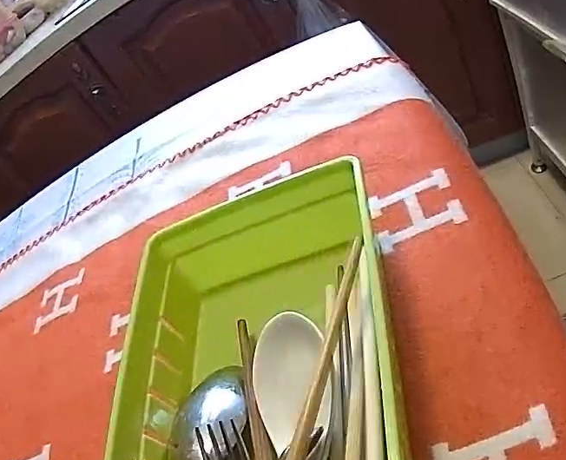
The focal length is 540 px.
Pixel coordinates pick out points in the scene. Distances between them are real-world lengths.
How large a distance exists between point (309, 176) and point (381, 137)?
0.10 meters

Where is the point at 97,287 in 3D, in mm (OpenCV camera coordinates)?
(-134, 37, 368)

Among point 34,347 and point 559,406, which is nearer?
point 559,406

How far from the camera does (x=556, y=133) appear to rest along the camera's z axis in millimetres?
960

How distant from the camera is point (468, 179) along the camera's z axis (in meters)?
0.28

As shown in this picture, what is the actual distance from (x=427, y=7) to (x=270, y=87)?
2.295 ft

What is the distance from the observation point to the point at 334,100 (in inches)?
15.52

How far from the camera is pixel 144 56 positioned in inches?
38.70

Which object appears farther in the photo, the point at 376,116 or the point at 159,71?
the point at 159,71

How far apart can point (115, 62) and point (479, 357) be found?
37.73 inches

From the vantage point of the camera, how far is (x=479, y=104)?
1128 millimetres

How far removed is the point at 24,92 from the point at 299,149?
0.83 meters

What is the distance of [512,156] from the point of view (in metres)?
1.18

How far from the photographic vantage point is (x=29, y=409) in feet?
1.03

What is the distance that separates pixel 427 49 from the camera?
1.05m

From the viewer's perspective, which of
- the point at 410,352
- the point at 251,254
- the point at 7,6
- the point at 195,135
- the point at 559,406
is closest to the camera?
the point at 559,406

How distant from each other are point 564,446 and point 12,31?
1437 millimetres

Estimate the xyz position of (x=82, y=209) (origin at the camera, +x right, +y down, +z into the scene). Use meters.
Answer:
(-0.186, -0.026, 0.473)

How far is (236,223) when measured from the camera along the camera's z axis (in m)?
0.27

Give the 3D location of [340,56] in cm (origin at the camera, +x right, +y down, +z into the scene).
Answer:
(4.8, -15.6, 45.5)

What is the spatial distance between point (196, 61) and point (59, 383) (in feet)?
2.69

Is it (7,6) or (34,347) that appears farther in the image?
(7,6)

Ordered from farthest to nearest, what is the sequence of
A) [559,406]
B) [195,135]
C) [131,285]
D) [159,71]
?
[159,71] > [195,135] > [131,285] > [559,406]
